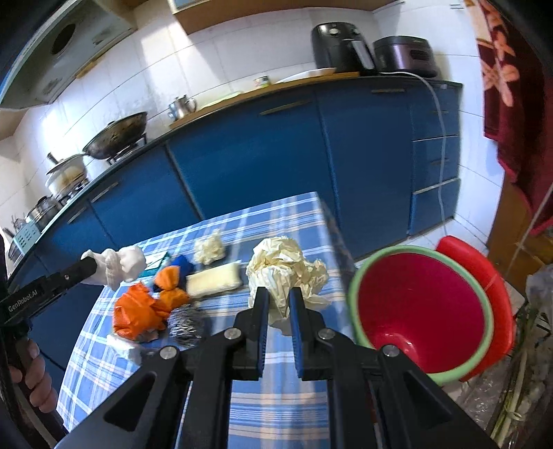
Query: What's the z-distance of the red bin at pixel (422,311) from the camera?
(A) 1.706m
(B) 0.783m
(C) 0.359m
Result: (C)
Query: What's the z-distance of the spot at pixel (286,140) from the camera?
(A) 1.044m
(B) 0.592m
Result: (B)
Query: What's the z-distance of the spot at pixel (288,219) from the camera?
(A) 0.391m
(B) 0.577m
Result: (A)
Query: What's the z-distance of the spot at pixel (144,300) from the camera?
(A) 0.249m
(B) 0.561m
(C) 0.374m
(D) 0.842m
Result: (A)
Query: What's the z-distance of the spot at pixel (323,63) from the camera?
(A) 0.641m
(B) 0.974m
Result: (A)
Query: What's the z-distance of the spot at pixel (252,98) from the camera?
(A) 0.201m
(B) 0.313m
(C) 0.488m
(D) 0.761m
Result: (C)
